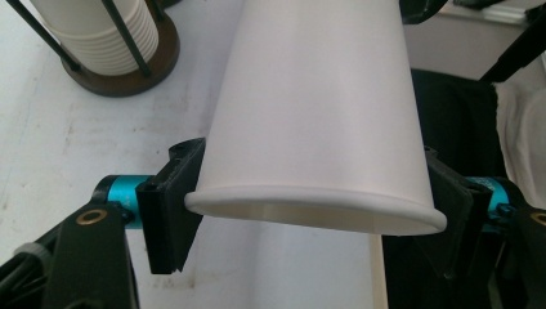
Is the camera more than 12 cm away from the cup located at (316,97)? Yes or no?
No.
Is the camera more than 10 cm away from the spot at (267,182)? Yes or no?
No.
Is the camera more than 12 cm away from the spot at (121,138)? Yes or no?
Yes.
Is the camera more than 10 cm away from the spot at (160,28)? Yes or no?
Yes.
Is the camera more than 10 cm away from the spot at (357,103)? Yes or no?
No.
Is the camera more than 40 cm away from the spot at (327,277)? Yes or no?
No.
